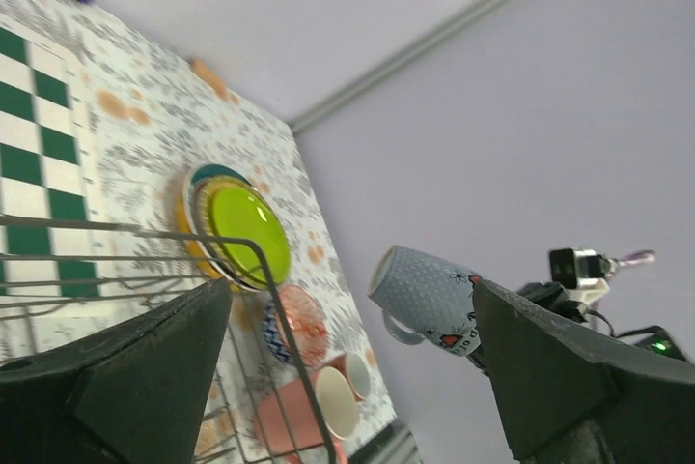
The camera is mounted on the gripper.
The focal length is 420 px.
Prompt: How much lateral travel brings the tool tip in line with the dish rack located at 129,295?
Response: 227 mm left.

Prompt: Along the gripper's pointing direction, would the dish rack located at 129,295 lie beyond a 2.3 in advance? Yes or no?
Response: Yes.

